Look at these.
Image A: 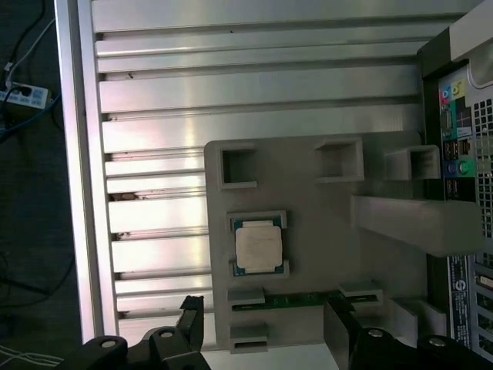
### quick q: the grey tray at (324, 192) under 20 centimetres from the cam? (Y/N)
N

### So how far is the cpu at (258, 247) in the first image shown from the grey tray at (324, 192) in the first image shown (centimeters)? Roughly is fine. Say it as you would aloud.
eight centimetres

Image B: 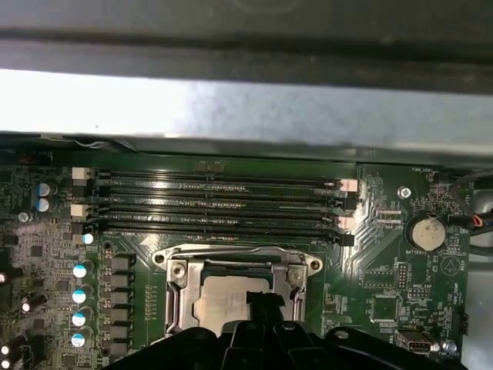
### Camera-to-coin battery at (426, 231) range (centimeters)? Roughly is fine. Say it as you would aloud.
eighteen centimetres

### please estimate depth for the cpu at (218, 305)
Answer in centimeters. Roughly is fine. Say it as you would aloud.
eighteen centimetres

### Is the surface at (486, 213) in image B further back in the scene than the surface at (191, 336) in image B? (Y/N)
Y

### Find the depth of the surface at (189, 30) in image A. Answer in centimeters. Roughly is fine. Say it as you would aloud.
thirty centimetres

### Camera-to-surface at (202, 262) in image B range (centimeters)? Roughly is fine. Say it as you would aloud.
eighteen centimetres

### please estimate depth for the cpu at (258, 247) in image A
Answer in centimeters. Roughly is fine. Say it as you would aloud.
twenty-nine centimetres

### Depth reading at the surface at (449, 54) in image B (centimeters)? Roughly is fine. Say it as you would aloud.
three centimetres

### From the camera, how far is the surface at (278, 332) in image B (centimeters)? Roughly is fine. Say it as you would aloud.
twelve centimetres

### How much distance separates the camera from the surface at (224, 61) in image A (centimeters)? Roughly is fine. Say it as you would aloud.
thirty centimetres

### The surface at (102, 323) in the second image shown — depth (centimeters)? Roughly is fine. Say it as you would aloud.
nineteen centimetres

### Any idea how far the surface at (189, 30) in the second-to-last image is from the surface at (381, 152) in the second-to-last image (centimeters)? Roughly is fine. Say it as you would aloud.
twenty-three centimetres

